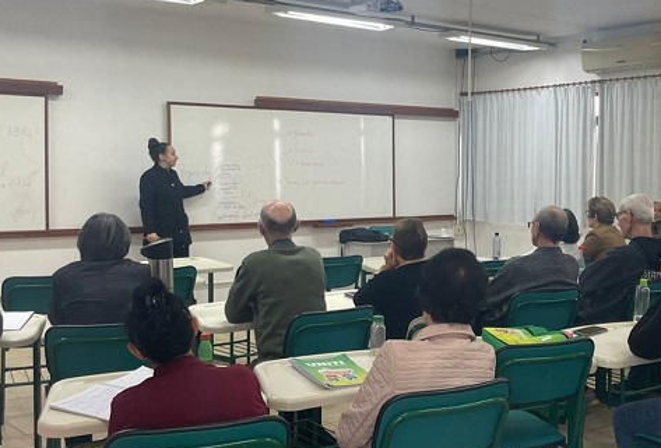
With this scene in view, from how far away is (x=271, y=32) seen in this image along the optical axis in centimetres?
827

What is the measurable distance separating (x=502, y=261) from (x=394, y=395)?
13.2 feet

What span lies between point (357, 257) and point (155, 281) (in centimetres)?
351

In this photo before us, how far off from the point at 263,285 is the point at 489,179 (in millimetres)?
6287

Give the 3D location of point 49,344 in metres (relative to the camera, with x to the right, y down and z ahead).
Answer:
(-1.08, 0.46, 3.13)

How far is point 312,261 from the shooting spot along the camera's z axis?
3954mm

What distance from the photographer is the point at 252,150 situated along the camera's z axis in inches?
322

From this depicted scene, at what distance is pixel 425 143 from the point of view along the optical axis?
31.4ft

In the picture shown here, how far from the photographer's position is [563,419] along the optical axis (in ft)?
14.0

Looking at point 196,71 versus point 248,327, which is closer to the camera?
point 248,327

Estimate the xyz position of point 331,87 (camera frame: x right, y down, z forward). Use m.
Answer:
(0.02, -1.54, 8.73)

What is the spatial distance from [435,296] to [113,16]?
5.90 meters

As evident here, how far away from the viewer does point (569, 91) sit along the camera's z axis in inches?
341

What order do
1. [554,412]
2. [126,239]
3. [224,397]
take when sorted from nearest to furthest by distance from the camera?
[224,397], [554,412], [126,239]

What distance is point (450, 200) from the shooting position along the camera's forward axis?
390 inches

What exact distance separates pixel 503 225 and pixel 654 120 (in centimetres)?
239

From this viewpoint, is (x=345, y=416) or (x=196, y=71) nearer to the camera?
(x=345, y=416)

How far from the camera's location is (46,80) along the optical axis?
711 centimetres

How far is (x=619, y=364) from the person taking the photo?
302 cm

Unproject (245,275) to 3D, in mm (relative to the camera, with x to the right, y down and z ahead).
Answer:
(-413, 251, 3882)

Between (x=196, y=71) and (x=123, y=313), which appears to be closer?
(x=123, y=313)

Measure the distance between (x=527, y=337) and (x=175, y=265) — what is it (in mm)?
3272

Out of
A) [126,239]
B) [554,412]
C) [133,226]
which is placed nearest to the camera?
[554,412]
